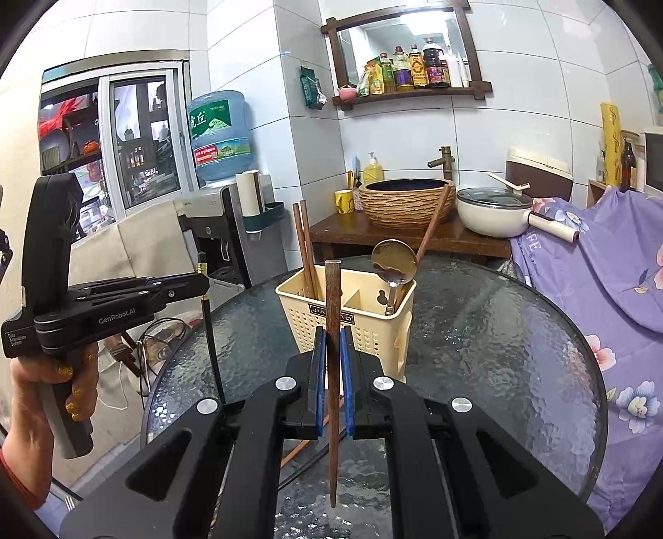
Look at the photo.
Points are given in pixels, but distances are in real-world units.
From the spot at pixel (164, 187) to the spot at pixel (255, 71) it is 68.7 centimeters.
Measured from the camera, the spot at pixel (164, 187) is 99.6 centimeters away.
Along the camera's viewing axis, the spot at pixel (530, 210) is 59.5 centimeters out.
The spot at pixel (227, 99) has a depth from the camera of 80.4 centimeters.
